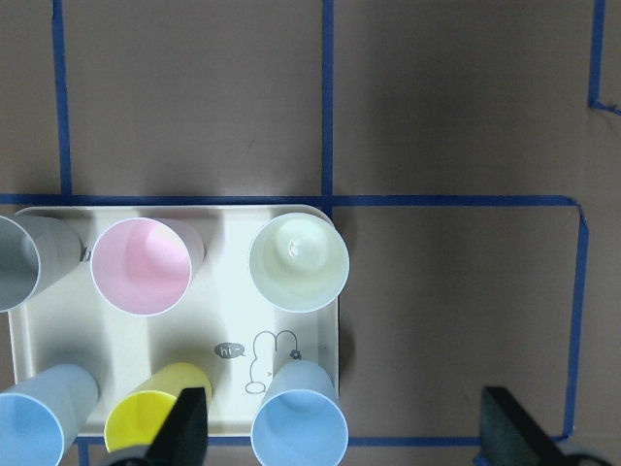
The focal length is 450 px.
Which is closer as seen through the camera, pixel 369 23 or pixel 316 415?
pixel 369 23

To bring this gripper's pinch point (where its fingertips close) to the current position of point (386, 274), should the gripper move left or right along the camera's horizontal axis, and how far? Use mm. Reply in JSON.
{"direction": "right", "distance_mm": 58}

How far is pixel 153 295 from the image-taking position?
1.229 feet

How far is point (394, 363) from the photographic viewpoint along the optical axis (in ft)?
1.439

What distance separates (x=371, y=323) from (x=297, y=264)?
92 mm

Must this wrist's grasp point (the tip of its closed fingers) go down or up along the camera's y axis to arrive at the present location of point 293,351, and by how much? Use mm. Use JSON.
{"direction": "down", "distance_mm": 56}

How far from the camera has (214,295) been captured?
42.9 centimetres

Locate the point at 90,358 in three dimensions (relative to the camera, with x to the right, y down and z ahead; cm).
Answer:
(-21.4, 11.9, 43.4)

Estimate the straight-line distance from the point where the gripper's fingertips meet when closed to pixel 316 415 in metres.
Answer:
0.291

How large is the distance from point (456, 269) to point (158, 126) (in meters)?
0.306

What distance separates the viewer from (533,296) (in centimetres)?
42.9

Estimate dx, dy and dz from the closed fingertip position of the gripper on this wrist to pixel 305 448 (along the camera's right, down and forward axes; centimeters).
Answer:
(-1.9, 12.8, 23.2)

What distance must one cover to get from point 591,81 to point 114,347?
0.506m

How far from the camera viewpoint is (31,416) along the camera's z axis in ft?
1.271

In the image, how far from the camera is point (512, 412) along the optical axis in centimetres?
12.6

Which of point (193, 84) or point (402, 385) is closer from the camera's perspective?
point (193, 84)

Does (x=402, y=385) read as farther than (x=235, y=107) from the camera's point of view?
Yes

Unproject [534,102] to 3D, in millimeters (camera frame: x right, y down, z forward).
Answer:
(199, -119, 405)

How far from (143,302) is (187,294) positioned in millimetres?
70

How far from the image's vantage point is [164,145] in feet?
1.347

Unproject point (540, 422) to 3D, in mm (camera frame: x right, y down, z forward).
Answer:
(226, 187, 446)

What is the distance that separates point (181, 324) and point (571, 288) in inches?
14.72

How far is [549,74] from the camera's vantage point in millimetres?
402

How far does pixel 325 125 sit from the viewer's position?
40.9 cm

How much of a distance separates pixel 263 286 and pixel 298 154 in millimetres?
129
